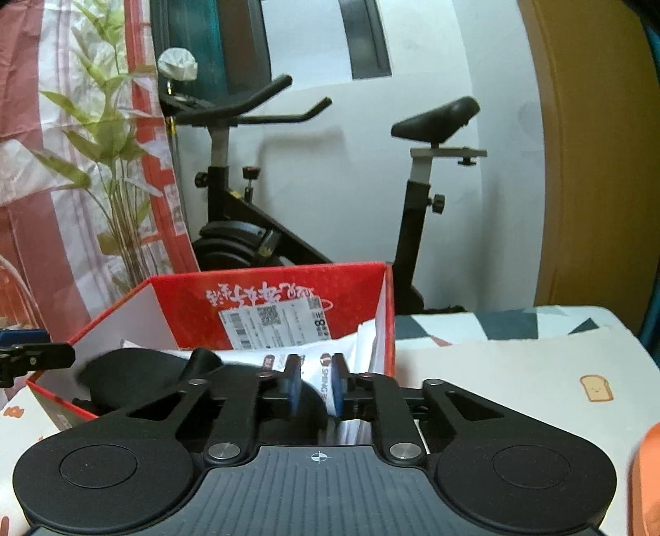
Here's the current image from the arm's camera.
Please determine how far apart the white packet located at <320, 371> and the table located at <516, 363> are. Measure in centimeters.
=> about 24.2 centimeters
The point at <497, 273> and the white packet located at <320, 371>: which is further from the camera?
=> the point at <497, 273>
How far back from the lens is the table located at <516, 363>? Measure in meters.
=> about 0.301 meters
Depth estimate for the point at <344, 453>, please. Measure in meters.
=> about 0.054 meters
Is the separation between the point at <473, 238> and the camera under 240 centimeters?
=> yes
